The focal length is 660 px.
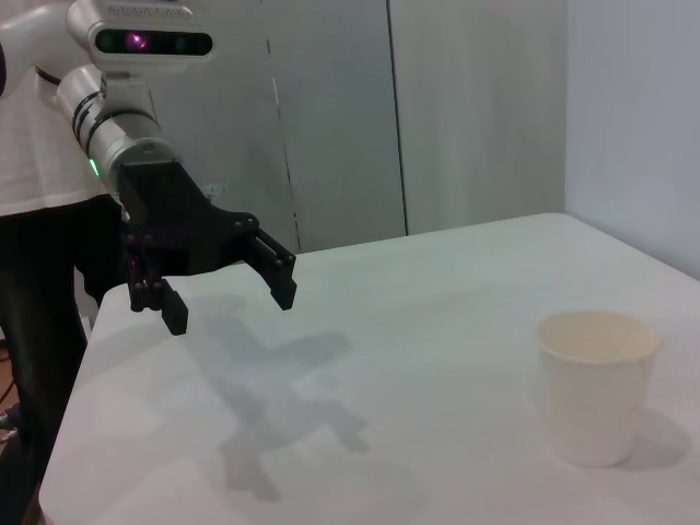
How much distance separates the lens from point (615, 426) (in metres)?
0.454

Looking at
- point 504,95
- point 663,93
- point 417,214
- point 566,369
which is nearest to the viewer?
point 566,369

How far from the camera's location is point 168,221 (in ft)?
1.426

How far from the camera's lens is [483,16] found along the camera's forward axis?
52.87 inches

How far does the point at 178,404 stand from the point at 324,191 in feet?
4.320

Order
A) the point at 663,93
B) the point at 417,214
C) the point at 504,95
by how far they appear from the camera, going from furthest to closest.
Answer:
the point at 417,214, the point at 504,95, the point at 663,93

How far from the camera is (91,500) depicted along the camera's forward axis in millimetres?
494

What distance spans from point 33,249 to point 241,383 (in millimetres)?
732

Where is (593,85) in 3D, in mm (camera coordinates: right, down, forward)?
(315, -239, 893)

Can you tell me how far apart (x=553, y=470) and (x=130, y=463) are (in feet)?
1.065

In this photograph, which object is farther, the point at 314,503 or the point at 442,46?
the point at 442,46

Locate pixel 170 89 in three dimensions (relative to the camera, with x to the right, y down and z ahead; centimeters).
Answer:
(-50.1, -46.9, 178.4)

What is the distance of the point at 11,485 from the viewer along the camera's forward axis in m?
1.264

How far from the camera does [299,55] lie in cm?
173.8

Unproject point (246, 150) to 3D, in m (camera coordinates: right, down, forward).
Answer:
(-0.307, -0.316, 1.839)

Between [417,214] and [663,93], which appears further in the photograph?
[417,214]

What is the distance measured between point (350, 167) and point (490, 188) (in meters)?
0.511

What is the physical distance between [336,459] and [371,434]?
0.127 ft

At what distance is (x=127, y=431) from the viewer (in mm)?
572

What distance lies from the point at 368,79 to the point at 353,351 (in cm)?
122.1

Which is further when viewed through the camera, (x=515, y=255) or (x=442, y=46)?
(x=442, y=46)

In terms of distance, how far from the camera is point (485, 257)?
86.8 cm

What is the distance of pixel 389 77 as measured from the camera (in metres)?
1.738
